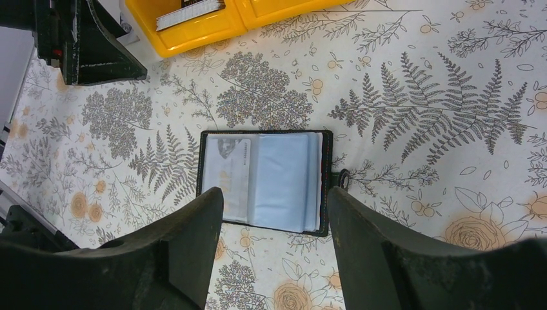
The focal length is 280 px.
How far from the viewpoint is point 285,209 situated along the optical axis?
0.913 feet

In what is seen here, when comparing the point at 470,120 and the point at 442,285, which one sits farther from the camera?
the point at 470,120

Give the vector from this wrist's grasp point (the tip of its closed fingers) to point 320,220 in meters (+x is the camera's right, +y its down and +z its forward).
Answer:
(0.043, 0.041, 0.118)

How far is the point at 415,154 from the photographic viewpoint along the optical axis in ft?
0.81

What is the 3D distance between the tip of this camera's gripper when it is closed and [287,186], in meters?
0.13

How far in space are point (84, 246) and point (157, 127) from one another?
0.22 meters

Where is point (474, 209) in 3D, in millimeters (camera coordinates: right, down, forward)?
(161, 42, 225)

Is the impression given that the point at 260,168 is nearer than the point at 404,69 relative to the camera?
No

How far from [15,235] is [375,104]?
1.791 feet

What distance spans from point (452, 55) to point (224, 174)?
24.9 cm

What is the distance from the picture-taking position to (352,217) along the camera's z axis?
0.10 m

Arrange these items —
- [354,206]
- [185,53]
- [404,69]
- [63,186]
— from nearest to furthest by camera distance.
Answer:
[354,206] → [404,69] → [185,53] → [63,186]

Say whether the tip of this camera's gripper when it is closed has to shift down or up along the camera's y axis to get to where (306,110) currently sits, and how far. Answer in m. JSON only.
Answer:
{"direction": "up", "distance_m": 0.068}

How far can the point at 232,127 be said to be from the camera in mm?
325

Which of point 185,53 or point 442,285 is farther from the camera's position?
point 185,53

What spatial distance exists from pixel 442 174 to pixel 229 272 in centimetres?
23.6

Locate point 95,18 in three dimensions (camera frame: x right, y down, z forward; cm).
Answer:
(-16.7, -12.9, 25.5)

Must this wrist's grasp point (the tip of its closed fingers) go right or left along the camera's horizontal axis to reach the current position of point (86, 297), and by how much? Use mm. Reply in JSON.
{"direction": "left", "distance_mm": 33}

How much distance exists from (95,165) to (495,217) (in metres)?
0.49

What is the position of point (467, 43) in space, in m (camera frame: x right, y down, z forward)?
(0.165, -0.098, 0.237)

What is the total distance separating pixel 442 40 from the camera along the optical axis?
24.5 centimetres

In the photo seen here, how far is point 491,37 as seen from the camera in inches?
9.09

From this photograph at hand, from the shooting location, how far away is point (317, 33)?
0.29 meters

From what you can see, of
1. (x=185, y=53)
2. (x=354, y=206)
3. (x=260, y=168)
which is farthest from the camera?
(x=185, y=53)

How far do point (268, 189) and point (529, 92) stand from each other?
0.23 metres

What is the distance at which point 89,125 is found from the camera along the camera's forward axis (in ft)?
1.42

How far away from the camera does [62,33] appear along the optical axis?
0.26 metres
